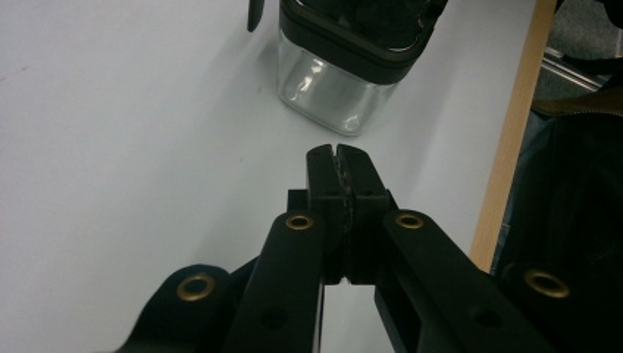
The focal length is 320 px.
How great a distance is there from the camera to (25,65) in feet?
0.69

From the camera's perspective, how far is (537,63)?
268 mm

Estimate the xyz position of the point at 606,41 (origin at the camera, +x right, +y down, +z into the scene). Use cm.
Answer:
(105.0, -48.1, 113.3)

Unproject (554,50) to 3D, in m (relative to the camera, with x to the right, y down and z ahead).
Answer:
(0.860, -0.446, 1.120)

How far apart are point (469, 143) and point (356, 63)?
0.13 m

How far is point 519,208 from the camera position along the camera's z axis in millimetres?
271

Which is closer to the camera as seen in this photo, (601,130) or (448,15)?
(448,15)

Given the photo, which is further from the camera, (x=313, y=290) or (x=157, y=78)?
(x=157, y=78)

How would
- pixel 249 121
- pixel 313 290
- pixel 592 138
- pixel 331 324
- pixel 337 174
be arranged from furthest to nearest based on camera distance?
pixel 592 138
pixel 249 121
pixel 331 324
pixel 337 174
pixel 313 290

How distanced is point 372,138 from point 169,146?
0.14 m

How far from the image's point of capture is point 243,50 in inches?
9.27

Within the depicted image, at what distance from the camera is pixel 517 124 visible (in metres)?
0.24

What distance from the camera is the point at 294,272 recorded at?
0.06 meters

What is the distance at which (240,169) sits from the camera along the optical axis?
0.678 feet

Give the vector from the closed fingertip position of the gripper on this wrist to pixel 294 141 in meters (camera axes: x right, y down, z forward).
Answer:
(-0.021, -0.026, 0.106)

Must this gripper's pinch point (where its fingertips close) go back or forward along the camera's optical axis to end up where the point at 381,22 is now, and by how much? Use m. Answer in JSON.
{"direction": "forward", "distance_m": 0.034}

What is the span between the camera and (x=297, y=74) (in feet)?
0.60

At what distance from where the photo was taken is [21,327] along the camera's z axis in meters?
0.17

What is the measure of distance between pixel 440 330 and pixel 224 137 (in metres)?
0.19

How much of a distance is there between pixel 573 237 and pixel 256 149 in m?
0.25

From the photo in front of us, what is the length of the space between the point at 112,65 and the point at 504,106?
11.48 inches

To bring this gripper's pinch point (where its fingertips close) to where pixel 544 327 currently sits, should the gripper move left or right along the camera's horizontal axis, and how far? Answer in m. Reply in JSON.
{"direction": "right", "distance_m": 0.028}

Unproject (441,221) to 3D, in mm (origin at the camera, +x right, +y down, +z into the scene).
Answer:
(87, 30, 213)

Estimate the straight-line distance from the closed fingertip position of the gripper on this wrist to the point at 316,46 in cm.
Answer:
7.7

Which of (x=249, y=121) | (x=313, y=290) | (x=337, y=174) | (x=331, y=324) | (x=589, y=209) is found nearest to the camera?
(x=313, y=290)

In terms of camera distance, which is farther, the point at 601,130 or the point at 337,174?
the point at 601,130

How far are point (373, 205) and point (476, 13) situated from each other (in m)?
0.28
